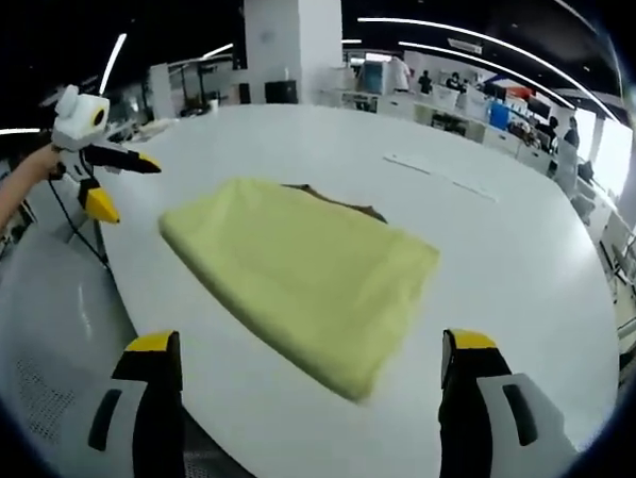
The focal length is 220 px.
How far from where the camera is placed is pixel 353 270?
245 millimetres

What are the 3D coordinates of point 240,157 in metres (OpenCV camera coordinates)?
(-0.196, -0.210, 0.526)

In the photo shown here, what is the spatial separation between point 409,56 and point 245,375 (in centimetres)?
669.1

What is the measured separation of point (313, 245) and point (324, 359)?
5.61 inches

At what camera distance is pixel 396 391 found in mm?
146

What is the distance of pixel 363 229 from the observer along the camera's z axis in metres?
0.294

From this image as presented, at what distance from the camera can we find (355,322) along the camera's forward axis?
0.194 meters

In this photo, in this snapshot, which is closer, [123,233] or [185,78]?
[123,233]

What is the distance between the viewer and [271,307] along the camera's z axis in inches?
8.25

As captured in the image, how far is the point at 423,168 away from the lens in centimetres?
47.3

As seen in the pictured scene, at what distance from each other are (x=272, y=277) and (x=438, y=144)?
2.357 feet

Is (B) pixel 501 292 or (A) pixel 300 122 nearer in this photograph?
(B) pixel 501 292

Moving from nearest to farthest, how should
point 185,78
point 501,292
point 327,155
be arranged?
point 501,292 → point 327,155 → point 185,78

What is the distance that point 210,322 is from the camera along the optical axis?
194 millimetres

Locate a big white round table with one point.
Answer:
[507,258]

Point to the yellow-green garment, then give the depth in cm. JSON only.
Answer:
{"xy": [304, 272], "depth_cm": 24.5}

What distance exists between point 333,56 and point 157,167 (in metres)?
3.295

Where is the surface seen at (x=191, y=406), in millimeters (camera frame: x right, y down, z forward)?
(-104, 141, 127)

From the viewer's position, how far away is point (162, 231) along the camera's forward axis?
301 mm
